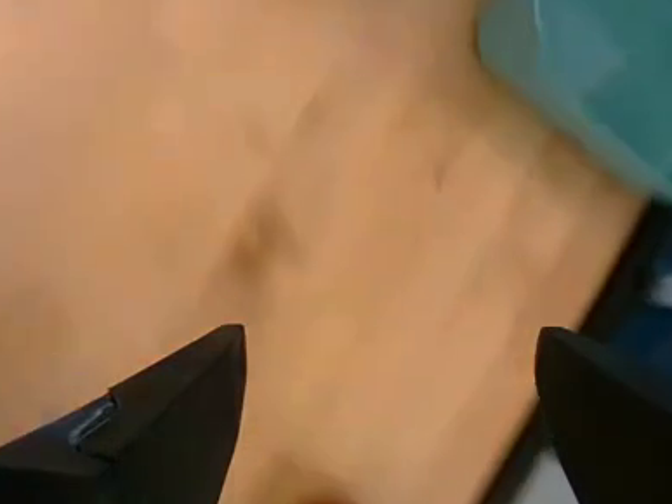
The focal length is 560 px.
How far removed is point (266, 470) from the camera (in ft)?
1.10

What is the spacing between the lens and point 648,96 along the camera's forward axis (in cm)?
38.5

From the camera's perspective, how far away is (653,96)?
0.39m

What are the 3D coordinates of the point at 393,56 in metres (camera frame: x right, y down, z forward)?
(0.033, -0.114, 0.329)

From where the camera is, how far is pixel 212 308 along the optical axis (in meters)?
0.31

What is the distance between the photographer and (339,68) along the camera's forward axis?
32.0cm

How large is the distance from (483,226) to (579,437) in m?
0.28

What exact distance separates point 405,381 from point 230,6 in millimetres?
243

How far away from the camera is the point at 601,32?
36.8cm

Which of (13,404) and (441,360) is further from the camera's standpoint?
(441,360)

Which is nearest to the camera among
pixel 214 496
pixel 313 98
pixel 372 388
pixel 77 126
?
pixel 214 496

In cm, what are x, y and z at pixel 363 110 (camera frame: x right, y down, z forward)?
(1.6, -8.2, 32.8)

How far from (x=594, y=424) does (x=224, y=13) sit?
28.1 centimetres

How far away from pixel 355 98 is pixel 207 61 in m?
0.09

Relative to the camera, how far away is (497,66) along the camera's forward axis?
1.079ft

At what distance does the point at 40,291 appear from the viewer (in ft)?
0.94

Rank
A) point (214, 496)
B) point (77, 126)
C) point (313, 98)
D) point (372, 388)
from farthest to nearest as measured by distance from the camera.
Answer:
point (372, 388) > point (313, 98) > point (77, 126) > point (214, 496)

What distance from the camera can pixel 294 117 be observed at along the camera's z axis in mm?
316

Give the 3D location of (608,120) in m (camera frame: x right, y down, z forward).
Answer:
(0.181, -0.087, 0.377)

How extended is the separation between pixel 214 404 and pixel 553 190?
33.6 cm

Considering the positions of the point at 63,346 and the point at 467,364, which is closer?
the point at 63,346

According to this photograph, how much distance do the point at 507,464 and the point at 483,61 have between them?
0.880ft
